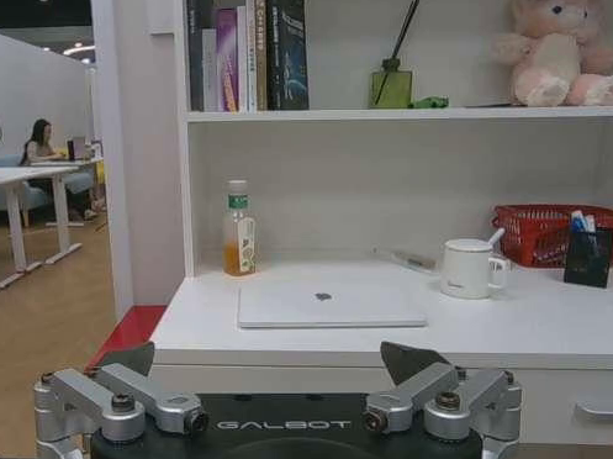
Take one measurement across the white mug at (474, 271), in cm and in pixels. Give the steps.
Physical span ≈ 10.8 cm
Endpoints: (474, 239), (474, 297)
Apparent span = 297 − 239 = 58 px
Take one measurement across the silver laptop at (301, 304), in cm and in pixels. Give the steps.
Physical span ≈ 30.6 cm
Endpoints: (238, 304), (412, 304)
Apparent span = 412 − 238 = 174 px
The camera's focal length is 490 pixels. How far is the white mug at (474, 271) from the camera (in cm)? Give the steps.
Depth = focal length × physical span / apparent span = 490 × 10.8 / 58 = 91.2 cm
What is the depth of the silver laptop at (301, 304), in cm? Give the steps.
Depth = focal length × physical span / apparent span = 490 × 30.6 / 174 = 86.2 cm
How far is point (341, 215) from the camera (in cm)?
123.9
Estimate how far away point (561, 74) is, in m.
0.997
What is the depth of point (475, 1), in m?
1.101
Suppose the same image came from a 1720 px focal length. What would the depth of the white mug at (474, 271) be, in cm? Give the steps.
Depth = focal length × physical span / apparent span = 1720 × 10.8 / 58 = 320.3 cm
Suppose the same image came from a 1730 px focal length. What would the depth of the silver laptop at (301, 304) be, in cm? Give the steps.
Depth = focal length × physical span / apparent span = 1730 × 30.6 / 174 = 304.2 cm
